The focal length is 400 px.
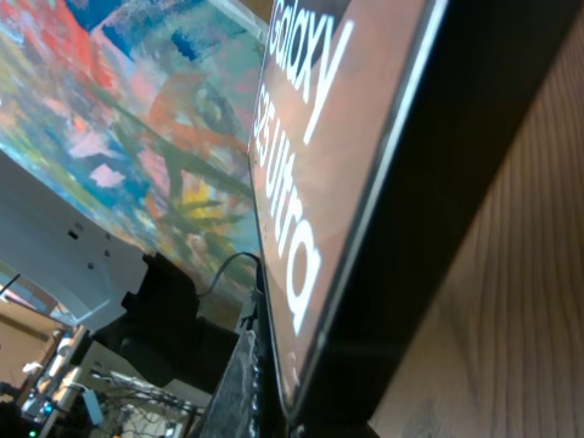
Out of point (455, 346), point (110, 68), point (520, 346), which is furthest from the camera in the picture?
point (110, 68)

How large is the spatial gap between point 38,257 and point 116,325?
79 millimetres

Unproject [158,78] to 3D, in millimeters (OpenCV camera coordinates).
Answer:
(-303, -319, 872)

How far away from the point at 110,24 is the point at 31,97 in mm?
419

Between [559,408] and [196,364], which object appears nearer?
[559,408]

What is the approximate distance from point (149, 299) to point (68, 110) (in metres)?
0.936

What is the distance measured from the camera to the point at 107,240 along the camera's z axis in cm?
30.1

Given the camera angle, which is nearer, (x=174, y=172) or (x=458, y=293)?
(x=458, y=293)

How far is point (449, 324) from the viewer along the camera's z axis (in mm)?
262

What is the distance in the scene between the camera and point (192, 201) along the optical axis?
1.218 metres

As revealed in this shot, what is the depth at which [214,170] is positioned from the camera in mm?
1074

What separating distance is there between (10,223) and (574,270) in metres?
0.339

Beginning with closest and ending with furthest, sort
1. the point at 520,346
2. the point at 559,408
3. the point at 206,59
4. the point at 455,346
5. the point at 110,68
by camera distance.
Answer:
the point at 559,408 → the point at 520,346 → the point at 455,346 → the point at 206,59 → the point at 110,68

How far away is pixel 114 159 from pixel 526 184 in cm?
113.1

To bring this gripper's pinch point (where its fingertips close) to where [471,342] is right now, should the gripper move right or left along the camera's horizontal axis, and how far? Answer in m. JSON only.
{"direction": "right", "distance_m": 0.114}

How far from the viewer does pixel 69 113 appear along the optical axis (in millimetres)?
1043

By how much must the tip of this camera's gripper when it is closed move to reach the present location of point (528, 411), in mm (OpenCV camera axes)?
(122, 59, 104)

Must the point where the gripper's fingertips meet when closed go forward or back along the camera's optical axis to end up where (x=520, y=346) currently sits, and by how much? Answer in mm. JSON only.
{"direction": "forward", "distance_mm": 124}

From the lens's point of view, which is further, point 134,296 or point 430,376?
point 134,296

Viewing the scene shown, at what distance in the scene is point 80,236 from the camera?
0.282m

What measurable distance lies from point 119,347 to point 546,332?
29.2 centimetres

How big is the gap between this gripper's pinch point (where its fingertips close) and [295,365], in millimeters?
32

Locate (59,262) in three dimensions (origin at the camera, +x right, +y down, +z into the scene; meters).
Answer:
(-0.166, 0.031, 0.269)

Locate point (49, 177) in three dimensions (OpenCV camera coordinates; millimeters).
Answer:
(-857, -148, 1328)

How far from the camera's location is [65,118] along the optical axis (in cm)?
106.1

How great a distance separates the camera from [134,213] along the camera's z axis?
1.376 m

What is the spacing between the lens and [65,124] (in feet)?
3.559
